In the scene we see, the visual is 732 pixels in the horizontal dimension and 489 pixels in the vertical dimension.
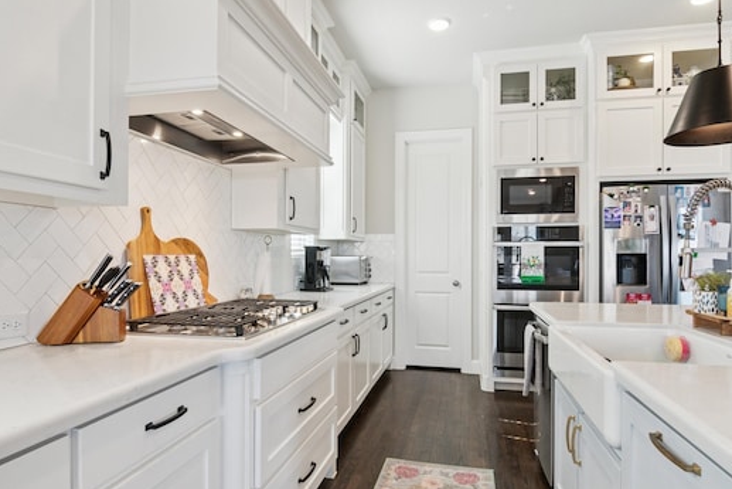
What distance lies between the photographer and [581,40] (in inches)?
152

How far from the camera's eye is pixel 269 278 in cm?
299

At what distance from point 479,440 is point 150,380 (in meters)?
2.43

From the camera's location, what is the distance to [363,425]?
3.11 m

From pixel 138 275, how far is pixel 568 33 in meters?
3.66

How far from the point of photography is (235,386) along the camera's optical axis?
1417 millimetres

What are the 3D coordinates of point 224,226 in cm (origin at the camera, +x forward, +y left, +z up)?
(252, 79, 10)

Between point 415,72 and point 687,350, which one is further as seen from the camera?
point 415,72

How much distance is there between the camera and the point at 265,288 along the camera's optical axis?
2.86m

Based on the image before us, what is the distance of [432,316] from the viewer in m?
4.70

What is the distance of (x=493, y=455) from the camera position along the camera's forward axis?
2.66 meters

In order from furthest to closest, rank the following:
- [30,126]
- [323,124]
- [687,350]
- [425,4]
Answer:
[425,4]
[323,124]
[687,350]
[30,126]

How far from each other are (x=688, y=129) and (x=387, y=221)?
3249mm

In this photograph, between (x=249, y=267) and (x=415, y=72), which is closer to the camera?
(x=249, y=267)

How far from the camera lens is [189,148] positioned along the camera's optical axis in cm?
211

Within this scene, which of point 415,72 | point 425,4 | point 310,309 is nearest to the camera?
point 310,309

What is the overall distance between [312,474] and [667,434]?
152cm

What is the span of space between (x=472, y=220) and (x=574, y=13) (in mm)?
1917

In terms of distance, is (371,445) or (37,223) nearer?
(37,223)

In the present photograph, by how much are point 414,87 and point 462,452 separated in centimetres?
361

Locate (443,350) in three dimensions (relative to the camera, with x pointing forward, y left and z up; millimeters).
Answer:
(4669, -806, -1106)

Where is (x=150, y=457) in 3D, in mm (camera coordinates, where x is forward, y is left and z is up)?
(1060, 518, -512)

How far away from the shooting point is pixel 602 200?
373cm
